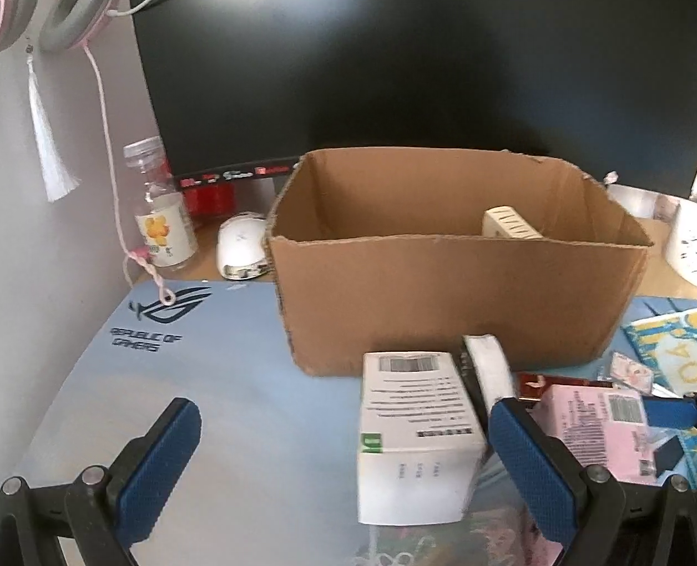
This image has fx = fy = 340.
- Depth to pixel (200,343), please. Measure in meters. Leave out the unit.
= 0.252
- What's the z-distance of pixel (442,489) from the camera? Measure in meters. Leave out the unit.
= 0.110
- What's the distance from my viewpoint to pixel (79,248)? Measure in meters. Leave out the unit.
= 0.268
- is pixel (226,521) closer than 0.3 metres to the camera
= yes
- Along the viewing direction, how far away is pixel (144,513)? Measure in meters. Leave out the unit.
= 0.056
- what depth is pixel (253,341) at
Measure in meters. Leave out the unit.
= 0.250
